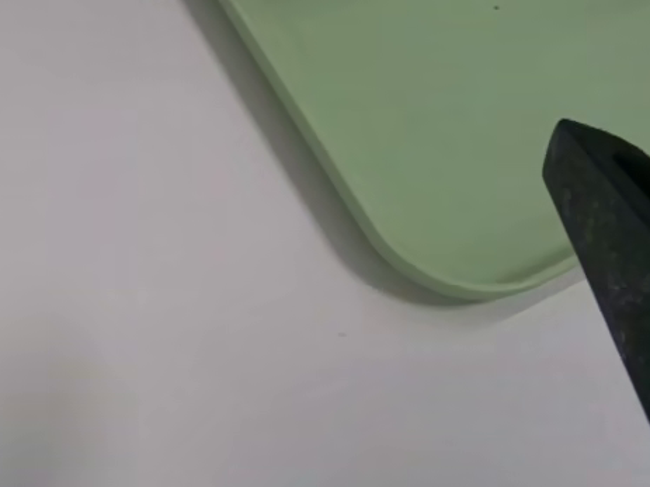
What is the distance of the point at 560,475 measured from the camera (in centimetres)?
25.6

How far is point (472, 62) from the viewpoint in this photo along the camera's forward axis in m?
0.300

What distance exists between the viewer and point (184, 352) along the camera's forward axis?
243mm

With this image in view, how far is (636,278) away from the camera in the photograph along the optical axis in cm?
11.0

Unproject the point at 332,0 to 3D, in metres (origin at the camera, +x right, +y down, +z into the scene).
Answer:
(0.002, -0.079, 0.298)

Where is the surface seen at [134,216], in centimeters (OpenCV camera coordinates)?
(-5.5, -0.7, 25.5)

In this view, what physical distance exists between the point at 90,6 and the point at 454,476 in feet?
0.574

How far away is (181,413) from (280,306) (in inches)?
1.60

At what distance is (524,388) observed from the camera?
26.3cm

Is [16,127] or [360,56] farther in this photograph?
[360,56]

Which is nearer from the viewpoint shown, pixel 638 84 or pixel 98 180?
pixel 98 180

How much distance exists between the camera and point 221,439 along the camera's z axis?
23.7 centimetres

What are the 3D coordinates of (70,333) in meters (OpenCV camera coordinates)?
(-0.068, 0.024, 0.238)

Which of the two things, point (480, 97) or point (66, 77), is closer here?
point (66, 77)

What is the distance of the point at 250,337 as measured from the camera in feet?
0.818

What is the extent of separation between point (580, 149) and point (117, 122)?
0.173 meters

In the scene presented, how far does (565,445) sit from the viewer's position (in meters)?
0.259

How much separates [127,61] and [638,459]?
0.181 m

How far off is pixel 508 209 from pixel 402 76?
0.052 metres

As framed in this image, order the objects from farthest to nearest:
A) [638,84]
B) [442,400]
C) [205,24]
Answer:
[638,84] > [205,24] > [442,400]

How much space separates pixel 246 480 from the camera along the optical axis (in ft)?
0.770

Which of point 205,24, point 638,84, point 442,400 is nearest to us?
point 442,400

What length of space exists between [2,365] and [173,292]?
0.050 m
